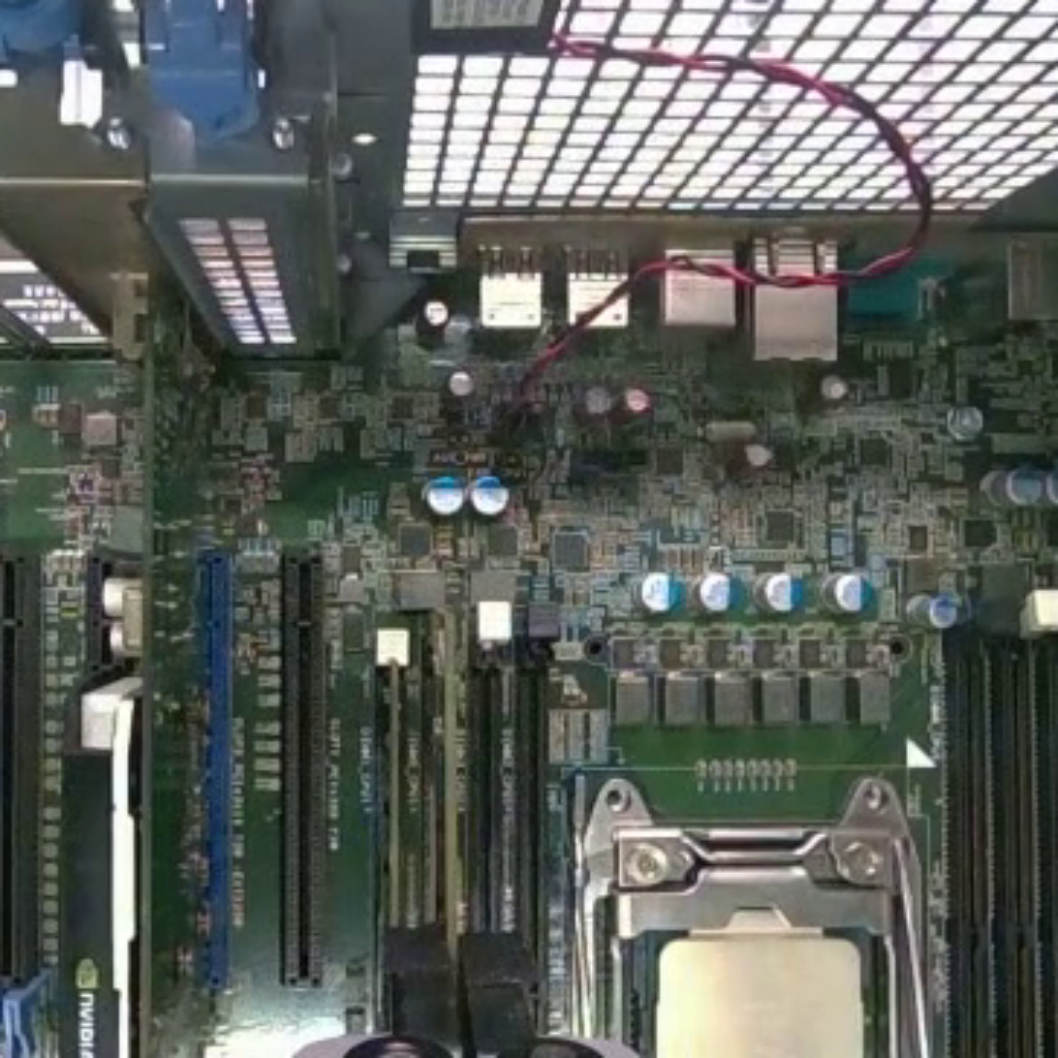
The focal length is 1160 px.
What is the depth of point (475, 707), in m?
0.247
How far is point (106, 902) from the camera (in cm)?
17.7
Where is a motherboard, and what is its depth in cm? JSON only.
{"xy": [690, 661], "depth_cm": 24.9}
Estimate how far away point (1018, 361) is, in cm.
25.4
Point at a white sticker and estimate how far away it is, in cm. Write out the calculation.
Position in the image: (463, 1)
Edges: (431, 2), (544, 2)
Span in the image = 544 - 431 = 113 px
Actual span ≈ 1.1 cm
Depth = focal length × actual span / span in the image = 1160 × 1.1 / 113 = 11.3 cm
